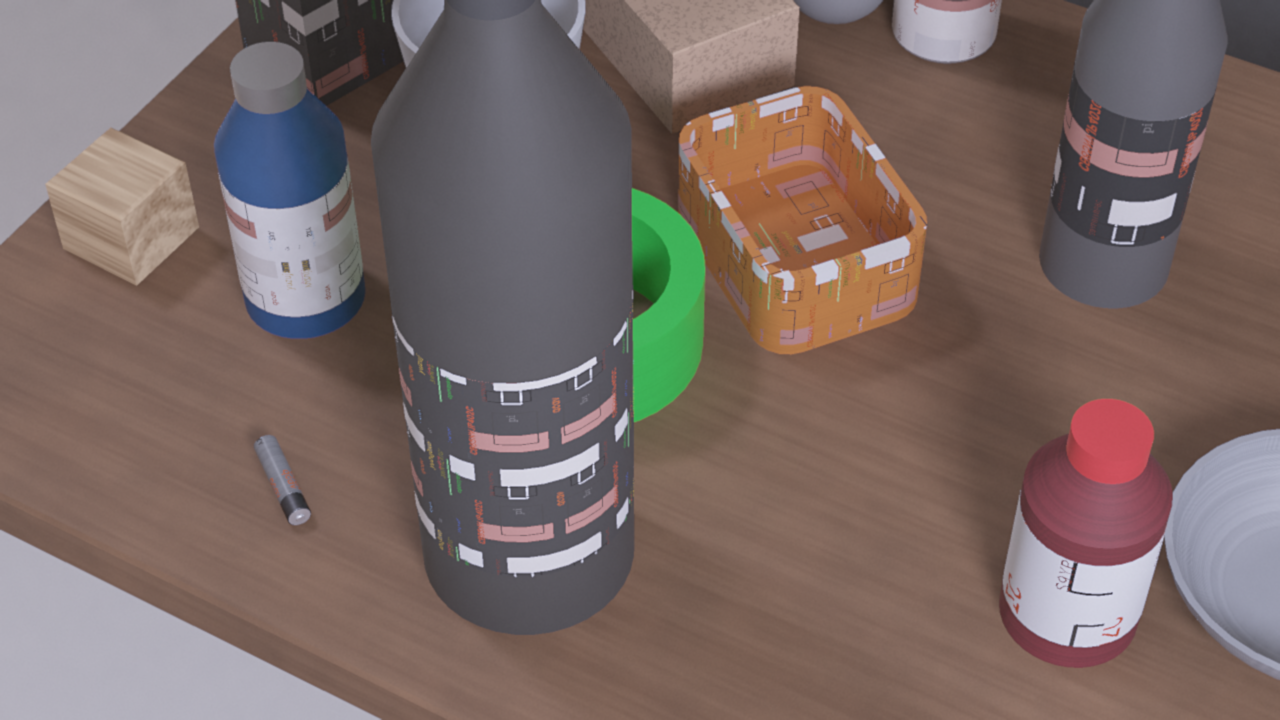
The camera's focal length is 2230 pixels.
**Question:** what depth is the tray at [800, 219] at
[A] 0.66 m
[B] 1.05 m
**Answer:** B

**Question:** What's the distance to the battery at [282, 480] from the camera position?
[A] 0.94 m
[B] 0.44 m
**Answer:** A

**Question:** Which one's further back, point [503, 677] or point [80, 239]?
[A] point [503, 677]
[B] point [80, 239]
**Answer:** B

**Question:** Determine the distance from the battery at [282, 480] to point [999, 567].
[A] 0.19 m
[B] 0.08 m
[C] 0.30 m
[D] 0.12 m
**Answer:** C

